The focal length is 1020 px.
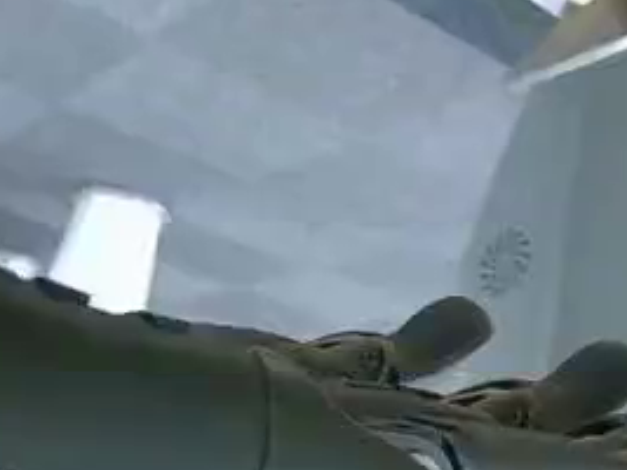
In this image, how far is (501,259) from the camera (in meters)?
1.287

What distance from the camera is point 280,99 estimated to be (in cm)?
213.0

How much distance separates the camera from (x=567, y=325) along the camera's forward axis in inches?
46.35

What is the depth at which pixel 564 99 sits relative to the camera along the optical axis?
1.276 m

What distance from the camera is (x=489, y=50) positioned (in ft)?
5.836

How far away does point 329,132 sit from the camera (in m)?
2.227
